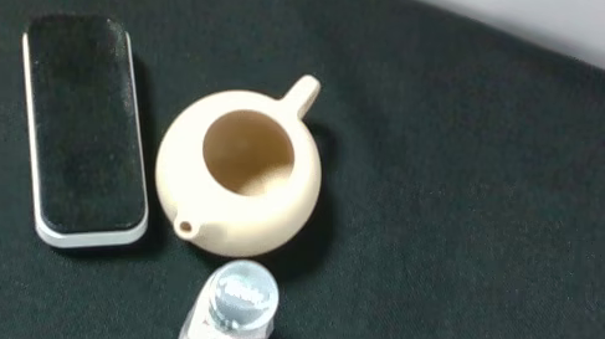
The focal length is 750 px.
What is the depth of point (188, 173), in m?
0.38
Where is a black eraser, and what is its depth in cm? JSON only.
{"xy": [85, 131], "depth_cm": 40.6}
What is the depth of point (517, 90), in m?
0.49
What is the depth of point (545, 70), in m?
0.50
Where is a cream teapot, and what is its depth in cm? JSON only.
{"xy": [241, 171], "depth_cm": 40.4}
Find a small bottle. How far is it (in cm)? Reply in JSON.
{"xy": [232, 308], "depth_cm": 33.6}
